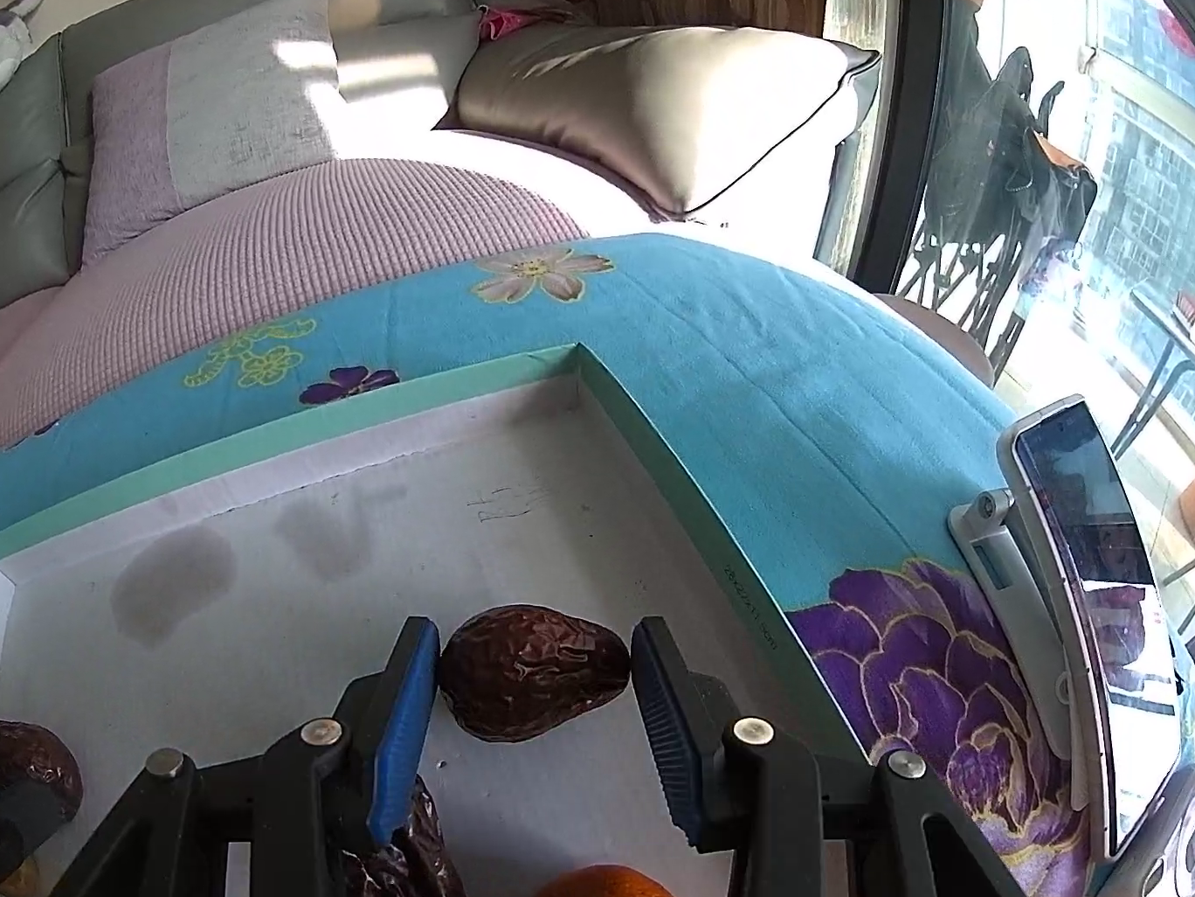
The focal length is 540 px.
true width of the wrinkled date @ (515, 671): 4.1 cm.
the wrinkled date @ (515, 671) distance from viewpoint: 11.1 cm.
